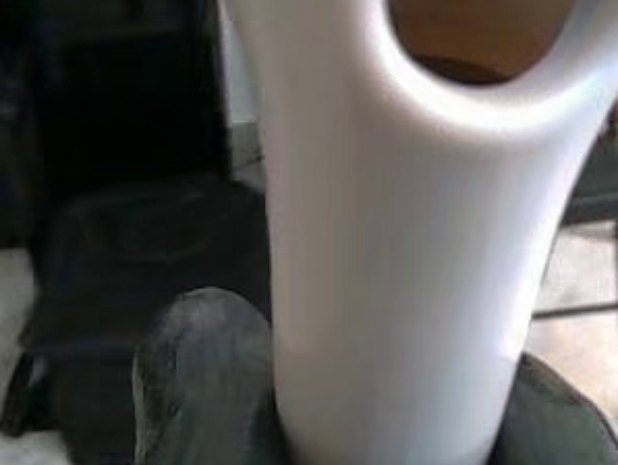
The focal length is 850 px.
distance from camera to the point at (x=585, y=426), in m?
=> 0.077 meters from the camera.
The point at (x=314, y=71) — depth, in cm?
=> Around 6.1 centimeters.
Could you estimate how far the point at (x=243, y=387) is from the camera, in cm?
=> The camera is 7.8 centimeters from the point at (x=243, y=387).
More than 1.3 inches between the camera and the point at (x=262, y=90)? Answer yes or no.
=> yes
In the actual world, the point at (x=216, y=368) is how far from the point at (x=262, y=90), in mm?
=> roughly 31 millimeters
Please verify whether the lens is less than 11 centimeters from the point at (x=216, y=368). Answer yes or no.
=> yes
